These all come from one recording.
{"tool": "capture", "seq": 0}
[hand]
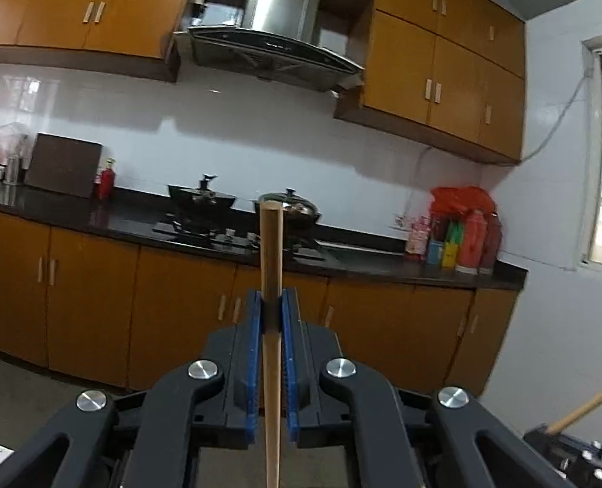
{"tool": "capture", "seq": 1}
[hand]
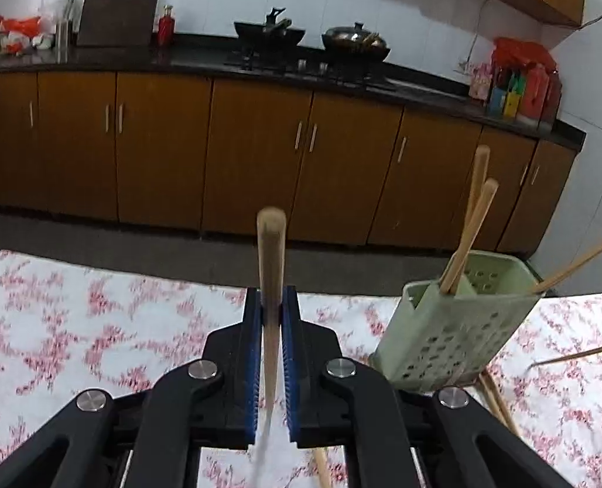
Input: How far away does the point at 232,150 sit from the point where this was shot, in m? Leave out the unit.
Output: 1.38
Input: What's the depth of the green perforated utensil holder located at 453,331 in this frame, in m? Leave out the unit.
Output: 0.30
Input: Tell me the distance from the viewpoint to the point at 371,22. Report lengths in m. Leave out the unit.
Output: 1.64
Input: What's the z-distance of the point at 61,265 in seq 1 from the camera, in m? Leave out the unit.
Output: 0.39
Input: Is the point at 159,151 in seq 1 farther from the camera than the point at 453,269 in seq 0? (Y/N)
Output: N
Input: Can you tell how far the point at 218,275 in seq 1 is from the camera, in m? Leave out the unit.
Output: 1.44
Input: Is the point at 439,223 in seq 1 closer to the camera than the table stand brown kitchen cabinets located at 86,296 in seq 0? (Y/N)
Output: N
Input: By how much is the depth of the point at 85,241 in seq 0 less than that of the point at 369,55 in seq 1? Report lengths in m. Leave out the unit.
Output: 0.20
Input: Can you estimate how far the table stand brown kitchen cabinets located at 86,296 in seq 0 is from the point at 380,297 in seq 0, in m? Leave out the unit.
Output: 1.24
